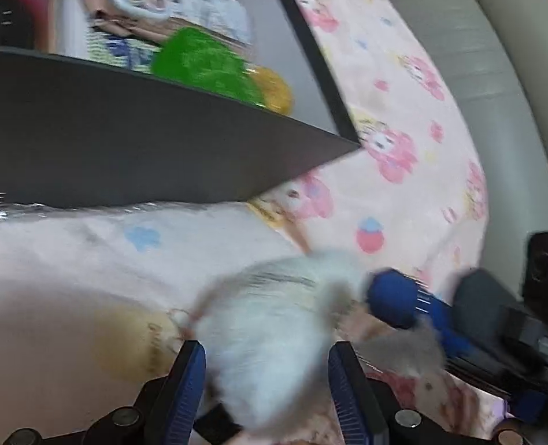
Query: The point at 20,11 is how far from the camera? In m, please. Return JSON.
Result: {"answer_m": 0.132}
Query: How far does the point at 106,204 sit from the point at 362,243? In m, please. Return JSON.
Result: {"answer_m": 0.224}
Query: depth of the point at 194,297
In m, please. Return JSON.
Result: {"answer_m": 0.176}
